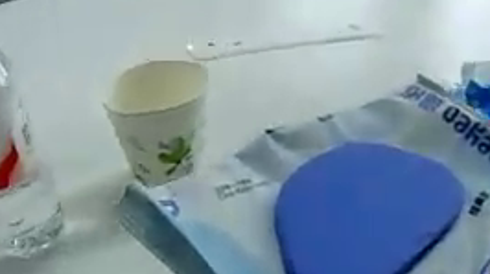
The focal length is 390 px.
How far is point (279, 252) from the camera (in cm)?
15.7
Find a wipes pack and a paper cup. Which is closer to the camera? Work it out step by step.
Wipes pack: at (205, 223), depth ≈ 15.6 cm
Paper cup: at (157, 96), depth ≈ 26.5 cm
Depths: 15.6 < 26.5
Closer: wipes pack
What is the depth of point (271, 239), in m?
0.161
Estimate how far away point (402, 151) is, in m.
0.203
